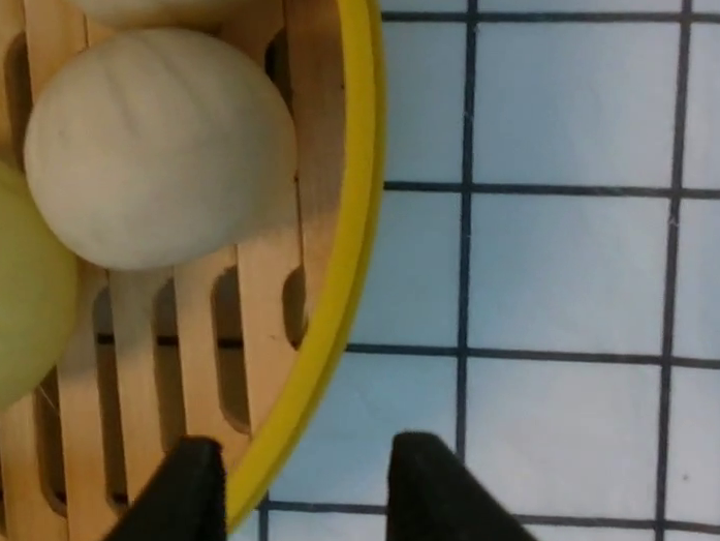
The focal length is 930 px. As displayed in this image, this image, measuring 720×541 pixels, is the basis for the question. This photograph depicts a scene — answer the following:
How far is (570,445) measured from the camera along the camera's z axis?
0.234 m

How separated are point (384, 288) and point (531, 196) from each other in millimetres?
41

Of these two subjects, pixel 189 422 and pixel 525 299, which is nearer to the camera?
pixel 189 422

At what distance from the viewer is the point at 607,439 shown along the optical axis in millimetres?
234

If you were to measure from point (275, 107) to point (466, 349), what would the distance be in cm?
8.7

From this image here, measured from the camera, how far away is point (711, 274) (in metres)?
0.232

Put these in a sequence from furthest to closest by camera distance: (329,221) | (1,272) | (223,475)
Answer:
(329,221) > (1,272) > (223,475)

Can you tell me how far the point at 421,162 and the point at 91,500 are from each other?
0.109 m

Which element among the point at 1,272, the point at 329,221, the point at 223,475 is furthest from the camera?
the point at 329,221

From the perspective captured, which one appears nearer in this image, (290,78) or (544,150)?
(290,78)

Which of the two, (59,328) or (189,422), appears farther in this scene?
(189,422)

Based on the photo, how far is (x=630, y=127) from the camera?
22.9 cm

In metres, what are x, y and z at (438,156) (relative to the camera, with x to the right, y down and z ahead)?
(0.019, -0.027, 0.228)

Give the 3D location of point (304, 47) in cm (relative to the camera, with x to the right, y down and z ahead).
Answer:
(-1.1, -4.4, 18.4)

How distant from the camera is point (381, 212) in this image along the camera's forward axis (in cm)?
22.7

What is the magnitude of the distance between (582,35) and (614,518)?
116 millimetres

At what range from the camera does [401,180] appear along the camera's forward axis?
22.8 centimetres

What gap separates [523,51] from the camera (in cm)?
22.7

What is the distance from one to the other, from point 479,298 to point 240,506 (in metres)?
0.086

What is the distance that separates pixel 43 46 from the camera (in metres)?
0.187

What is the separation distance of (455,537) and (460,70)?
0.156 m

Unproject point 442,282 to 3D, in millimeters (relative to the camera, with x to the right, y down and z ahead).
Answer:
(20, 3, 229)

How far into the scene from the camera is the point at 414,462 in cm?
10.5
